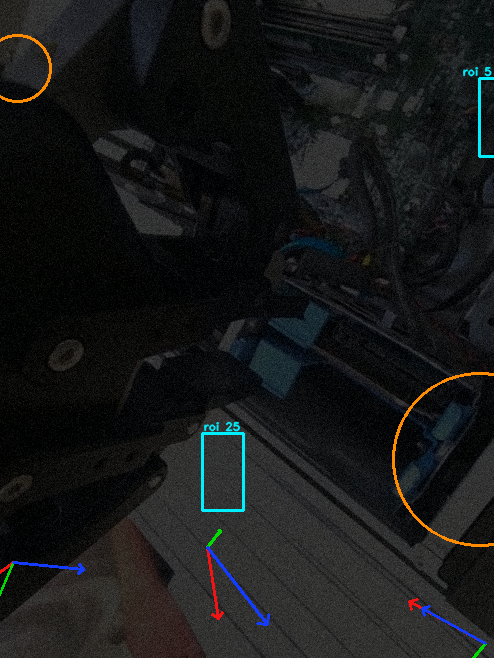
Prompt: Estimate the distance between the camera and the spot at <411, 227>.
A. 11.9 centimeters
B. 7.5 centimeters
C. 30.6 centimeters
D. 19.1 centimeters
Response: C

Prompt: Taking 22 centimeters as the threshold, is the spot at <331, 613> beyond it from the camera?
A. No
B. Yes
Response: B

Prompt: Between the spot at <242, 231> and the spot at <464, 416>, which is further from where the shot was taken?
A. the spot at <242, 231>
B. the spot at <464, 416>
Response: B

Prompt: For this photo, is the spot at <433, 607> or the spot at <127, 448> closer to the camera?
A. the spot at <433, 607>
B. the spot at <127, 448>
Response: B

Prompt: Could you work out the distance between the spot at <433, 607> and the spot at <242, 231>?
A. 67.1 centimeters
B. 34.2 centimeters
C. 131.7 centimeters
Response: B

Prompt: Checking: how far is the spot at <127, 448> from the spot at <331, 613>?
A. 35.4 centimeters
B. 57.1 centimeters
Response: A

